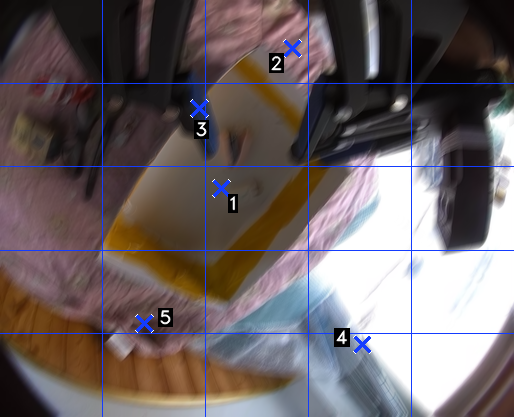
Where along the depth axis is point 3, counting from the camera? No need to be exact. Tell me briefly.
Maybe 8 cm.
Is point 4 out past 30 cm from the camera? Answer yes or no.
Yes
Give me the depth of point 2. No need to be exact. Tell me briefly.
Somewhere near 26 cm.
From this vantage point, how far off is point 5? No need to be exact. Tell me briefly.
The camera is 38 cm from point 5.
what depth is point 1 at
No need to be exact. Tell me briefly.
Its depth is about 33 cm.
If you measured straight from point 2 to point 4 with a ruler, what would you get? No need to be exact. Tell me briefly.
That's roughly 109 cm.
